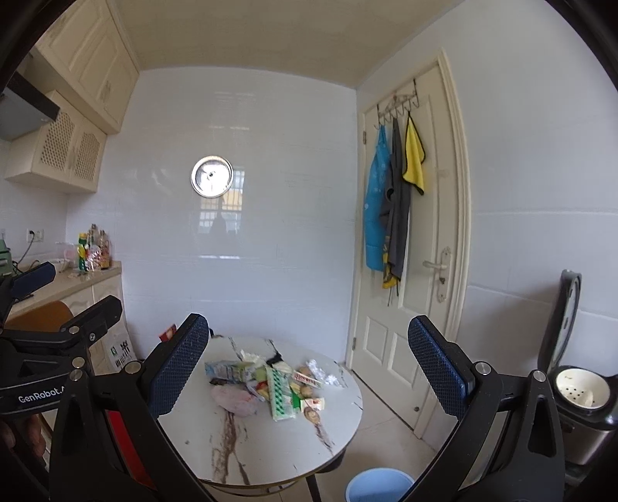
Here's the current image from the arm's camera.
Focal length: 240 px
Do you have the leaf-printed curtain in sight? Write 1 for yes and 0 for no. 0
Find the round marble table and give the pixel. 262,443
